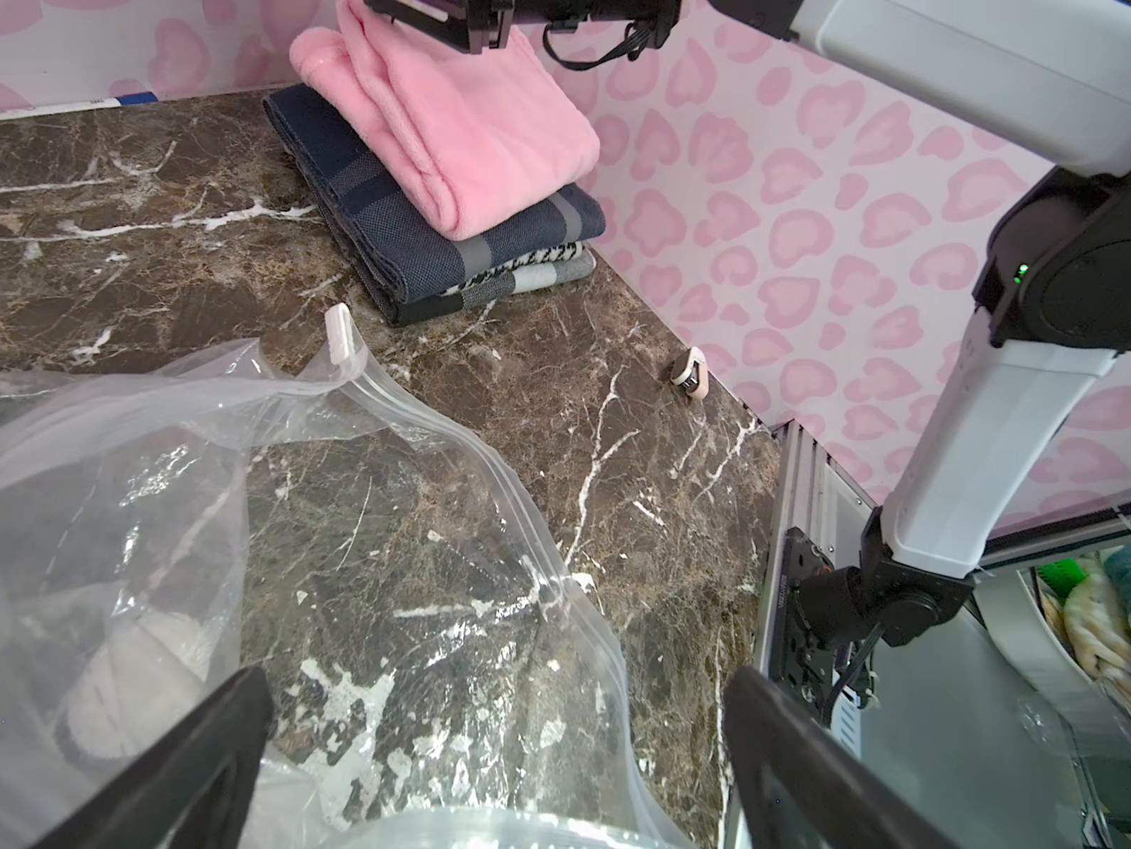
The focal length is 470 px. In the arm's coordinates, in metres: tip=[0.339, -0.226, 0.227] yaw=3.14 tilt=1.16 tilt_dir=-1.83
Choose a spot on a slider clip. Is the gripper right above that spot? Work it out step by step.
Slider clip: at (340, 334)
Where the gripper would land: (297, 750)
Offset right in the picture ≈ -0.035 m (as if seen from straight overhead; perspective puts the point's pixel right of the landing spot)
Offset up in the picture ≈ 0.173 m
Picture right, in the arm's axes = (cos(yaw), sin(yaw)) = (cos(3.14), sin(3.14)) = (-1.000, 0.002)
Picture up, in the arm's axes = (-sin(yaw), cos(yaw)) = (-0.002, -1.000)
Move = offset right × picture right + offset up × picture up = -0.035 × (-1.000, 0.002) + 0.173 × (-0.002, -1.000) = (0.035, -0.173) m
New position = tip + move = (0.339, -0.226) + (0.035, -0.173) = (0.374, -0.399) m
Distance to move = √(0.035² + (-0.173)²) = 0.177 m
Lined up (within 0.02 m)? 0.177 ≥ 0.02, so no
